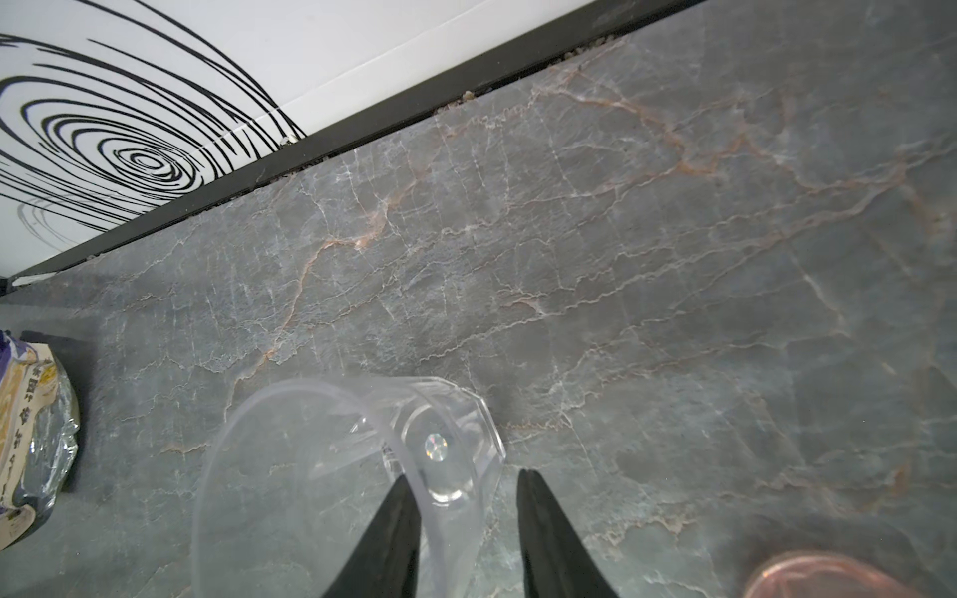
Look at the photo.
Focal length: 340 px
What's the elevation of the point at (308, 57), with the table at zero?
Its height is 0.02m.
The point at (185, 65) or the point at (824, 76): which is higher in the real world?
The point at (185, 65) is higher.
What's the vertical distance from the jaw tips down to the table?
I'd estimate 0.07m.
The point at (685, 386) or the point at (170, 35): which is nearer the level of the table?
It's the point at (685, 386).
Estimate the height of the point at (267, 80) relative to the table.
It's 0.02m up.
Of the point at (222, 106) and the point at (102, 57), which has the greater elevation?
The point at (102, 57) is higher.
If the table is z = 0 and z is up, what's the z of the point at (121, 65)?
It's 0.07m up.
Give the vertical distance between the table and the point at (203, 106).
It's 0.03m up.
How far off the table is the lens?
It's 0.16m up.
